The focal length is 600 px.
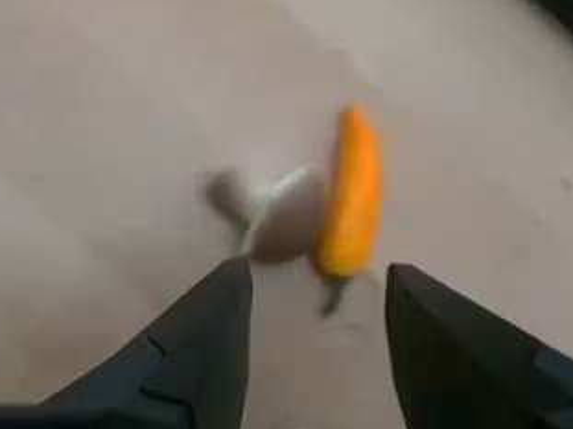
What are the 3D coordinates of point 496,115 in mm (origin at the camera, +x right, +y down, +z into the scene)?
(68, -33, 196)

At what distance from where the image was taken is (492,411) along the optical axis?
0.228 feet

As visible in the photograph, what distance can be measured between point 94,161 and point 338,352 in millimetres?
88

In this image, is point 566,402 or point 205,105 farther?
point 205,105

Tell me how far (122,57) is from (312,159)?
0.208ft

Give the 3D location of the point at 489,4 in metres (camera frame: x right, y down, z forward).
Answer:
(0.069, -0.071, 0.201)

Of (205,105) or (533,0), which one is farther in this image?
(533,0)

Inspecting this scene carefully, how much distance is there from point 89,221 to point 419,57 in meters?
0.114

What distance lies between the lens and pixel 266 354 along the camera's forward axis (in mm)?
170

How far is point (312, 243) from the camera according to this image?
17.6 cm

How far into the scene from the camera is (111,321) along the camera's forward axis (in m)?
0.162

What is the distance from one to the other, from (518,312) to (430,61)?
0.275 feet

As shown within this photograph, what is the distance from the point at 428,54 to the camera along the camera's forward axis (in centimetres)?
19.3

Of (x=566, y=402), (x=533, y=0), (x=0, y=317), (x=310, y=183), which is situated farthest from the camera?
(x=533, y=0)

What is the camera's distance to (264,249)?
0.568 feet

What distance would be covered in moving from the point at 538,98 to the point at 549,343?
0.079m

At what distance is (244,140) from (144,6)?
0.050 m

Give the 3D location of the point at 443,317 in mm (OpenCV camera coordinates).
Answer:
(21, 14, 83)

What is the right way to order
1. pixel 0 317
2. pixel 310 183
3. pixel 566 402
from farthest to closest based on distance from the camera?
pixel 310 183 → pixel 0 317 → pixel 566 402

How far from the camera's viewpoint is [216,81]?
0.580 ft

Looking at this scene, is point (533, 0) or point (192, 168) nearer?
point (192, 168)

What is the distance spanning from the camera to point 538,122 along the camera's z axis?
0.199 m

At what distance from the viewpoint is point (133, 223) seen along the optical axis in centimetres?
16.6
